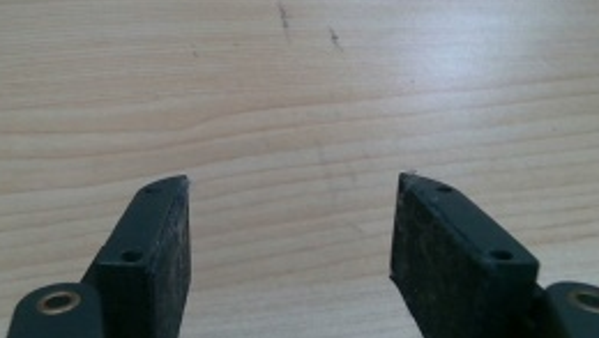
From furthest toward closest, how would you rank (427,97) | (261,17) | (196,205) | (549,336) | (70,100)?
(261,17) > (427,97) > (70,100) > (196,205) > (549,336)

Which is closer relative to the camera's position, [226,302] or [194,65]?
[226,302]

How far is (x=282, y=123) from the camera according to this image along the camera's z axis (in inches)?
7.69

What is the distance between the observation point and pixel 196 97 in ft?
0.655

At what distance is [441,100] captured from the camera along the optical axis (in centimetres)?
21.3

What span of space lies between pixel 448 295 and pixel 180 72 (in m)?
0.157

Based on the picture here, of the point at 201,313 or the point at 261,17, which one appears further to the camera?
the point at 261,17

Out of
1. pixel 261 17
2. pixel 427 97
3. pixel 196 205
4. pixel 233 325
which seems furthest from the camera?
pixel 261 17

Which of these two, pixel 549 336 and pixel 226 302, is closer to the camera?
pixel 549 336

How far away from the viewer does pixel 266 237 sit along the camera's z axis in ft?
0.528

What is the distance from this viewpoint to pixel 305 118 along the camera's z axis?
0.198m

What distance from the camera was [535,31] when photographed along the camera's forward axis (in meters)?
0.252

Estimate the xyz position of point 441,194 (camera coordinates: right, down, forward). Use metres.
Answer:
(0.026, 0.005, 0.097)

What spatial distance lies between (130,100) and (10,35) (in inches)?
2.89

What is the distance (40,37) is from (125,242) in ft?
0.593

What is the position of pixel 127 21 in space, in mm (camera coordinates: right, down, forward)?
(-80, -69, 228)

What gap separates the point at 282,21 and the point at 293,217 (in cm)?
11.1

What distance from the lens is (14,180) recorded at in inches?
6.47

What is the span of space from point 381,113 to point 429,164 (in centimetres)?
2.9

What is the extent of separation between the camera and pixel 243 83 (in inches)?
8.17

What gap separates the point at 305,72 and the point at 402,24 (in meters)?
0.060

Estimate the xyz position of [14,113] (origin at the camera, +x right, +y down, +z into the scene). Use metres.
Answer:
(-0.111, -0.022, 0.184)

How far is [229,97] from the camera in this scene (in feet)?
0.661
